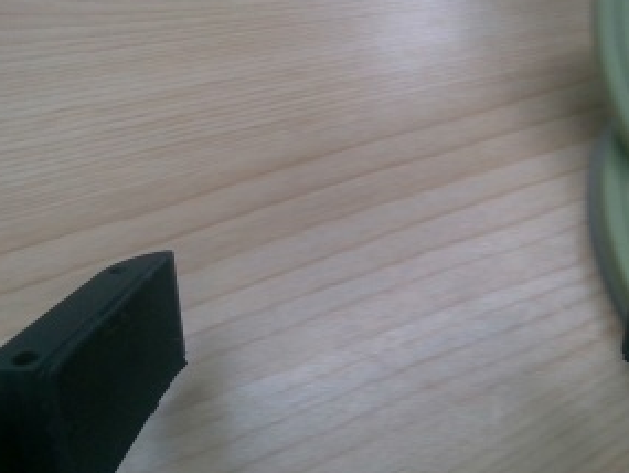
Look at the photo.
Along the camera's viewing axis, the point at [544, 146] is 14.4 centimeters out.
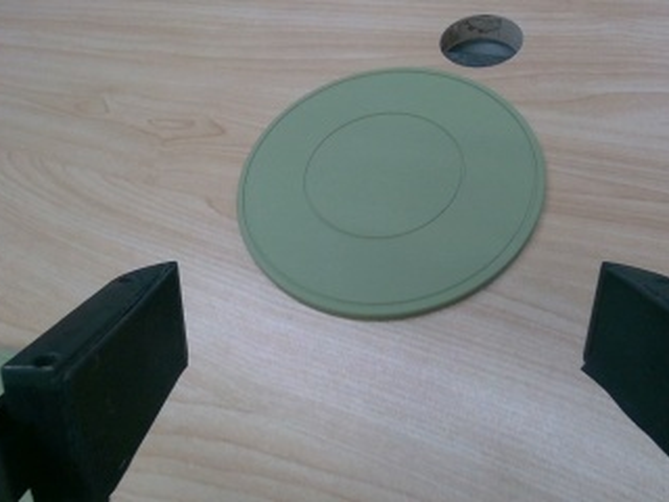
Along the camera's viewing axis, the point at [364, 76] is 28.3 centimeters out.
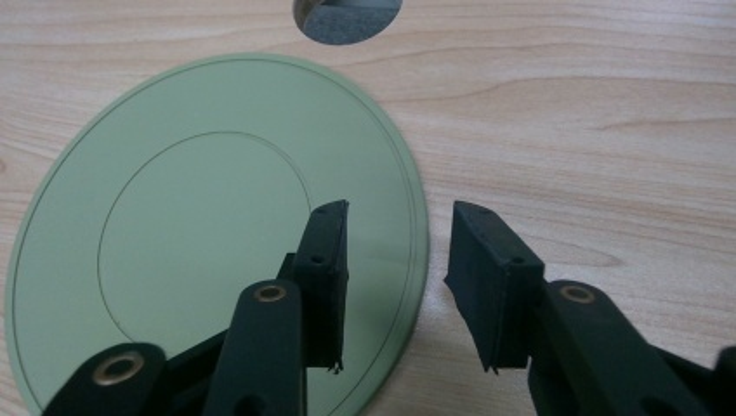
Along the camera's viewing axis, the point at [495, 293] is 7.4 centimeters out.
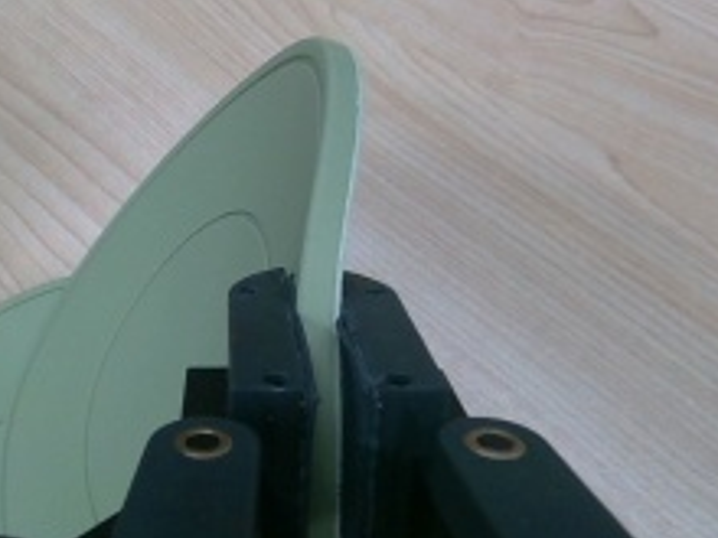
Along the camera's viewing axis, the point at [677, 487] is 19.1 centimeters out.
